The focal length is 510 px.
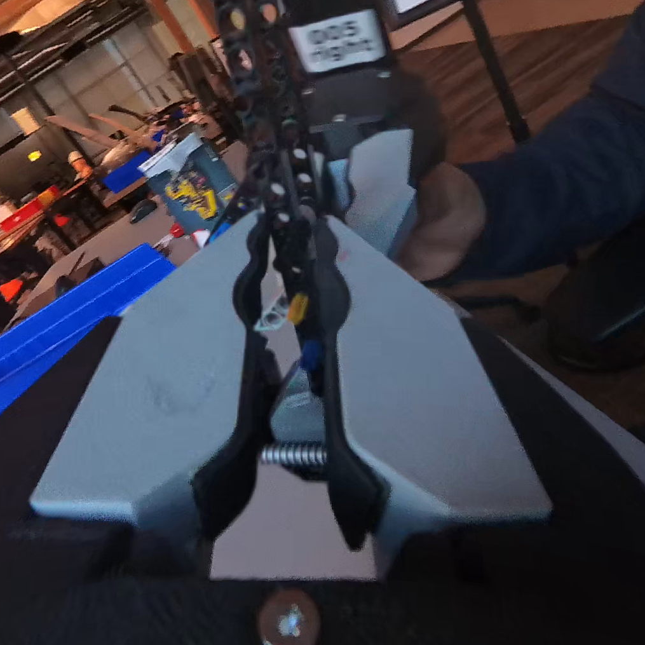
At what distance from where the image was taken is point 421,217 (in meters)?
0.289

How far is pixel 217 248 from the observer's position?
111 mm

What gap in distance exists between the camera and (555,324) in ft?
1.422

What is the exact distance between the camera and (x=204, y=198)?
814 millimetres

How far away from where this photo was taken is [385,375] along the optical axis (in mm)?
85

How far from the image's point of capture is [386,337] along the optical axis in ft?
0.302

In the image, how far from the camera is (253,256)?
0.110 meters

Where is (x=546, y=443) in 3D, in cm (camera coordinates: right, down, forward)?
(3.1, 1.6, 7.6)

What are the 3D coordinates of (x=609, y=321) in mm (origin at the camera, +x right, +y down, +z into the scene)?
(212, -5, 396)

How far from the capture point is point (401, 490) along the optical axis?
0.230 ft

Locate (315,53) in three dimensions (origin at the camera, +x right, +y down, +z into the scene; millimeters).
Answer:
(-4, -138, 244)

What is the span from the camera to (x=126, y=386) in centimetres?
8.1
